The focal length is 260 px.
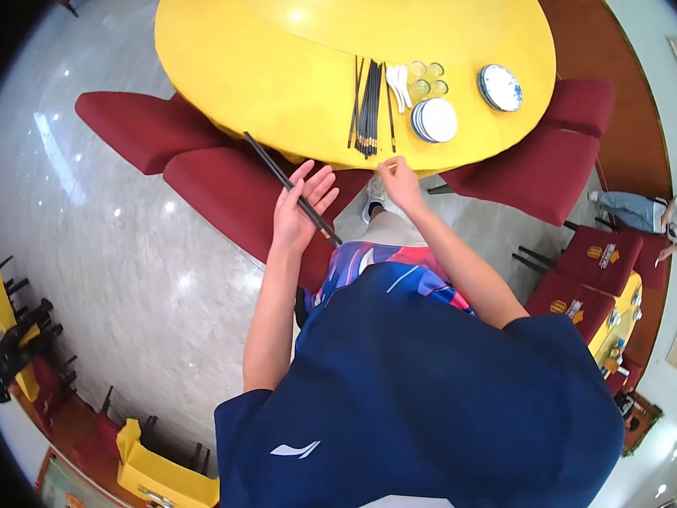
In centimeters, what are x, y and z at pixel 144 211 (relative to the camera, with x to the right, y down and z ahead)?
(-120.6, -26.6, 125.3)

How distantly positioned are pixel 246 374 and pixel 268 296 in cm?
13.9

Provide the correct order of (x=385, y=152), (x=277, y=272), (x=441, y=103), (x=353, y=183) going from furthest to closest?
1. (x=353, y=183)
2. (x=385, y=152)
3. (x=441, y=103)
4. (x=277, y=272)

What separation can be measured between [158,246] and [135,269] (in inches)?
11.42

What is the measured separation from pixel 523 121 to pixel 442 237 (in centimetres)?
64.4

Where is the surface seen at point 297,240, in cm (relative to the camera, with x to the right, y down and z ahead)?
(-7.0, -2.2, 43.5)

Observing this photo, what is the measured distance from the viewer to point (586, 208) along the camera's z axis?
162.2cm

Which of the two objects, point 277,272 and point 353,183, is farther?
point 353,183

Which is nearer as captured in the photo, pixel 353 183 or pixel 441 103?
pixel 441 103

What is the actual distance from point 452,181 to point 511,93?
1.582ft

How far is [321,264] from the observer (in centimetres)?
53.1

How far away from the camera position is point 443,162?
66.6cm

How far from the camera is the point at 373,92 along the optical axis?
58.2cm

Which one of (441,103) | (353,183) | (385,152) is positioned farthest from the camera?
(353,183)

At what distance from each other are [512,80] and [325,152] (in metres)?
0.659

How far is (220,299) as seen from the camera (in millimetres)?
1442

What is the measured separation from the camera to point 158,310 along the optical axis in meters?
1.426

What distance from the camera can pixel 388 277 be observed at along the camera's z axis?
369mm

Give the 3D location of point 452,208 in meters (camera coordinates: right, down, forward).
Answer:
(0.694, -0.282, 1.467)

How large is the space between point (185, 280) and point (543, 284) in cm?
232.0

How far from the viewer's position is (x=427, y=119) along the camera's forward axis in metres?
0.525

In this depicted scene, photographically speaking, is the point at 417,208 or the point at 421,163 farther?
the point at 421,163

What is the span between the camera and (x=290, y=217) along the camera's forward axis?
411mm
